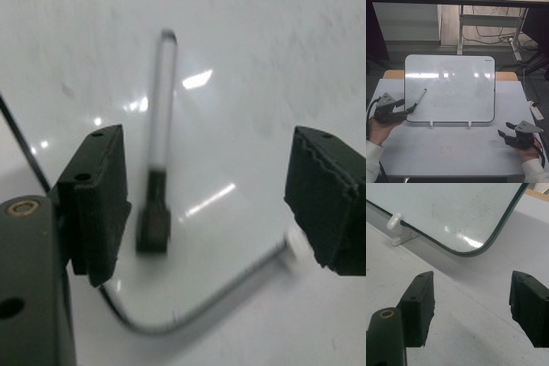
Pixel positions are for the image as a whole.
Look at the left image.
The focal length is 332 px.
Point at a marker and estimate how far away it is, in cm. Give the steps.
Position in the image: (162, 137)
Endpoints: (151, 253), (174, 33)
Size in pixels = √((174 - 151)² + (253 - 33)²) = 221 px
Physical size ≈ 12.5 cm
Depth = focal length · physical size / size in pixels = 332 · 12.5 / 221 = 18.8 cm
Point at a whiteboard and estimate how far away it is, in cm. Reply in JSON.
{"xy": [307, 84], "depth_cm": 23.2}
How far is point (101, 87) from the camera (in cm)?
17.0
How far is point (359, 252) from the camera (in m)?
0.087
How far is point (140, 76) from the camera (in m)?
0.180
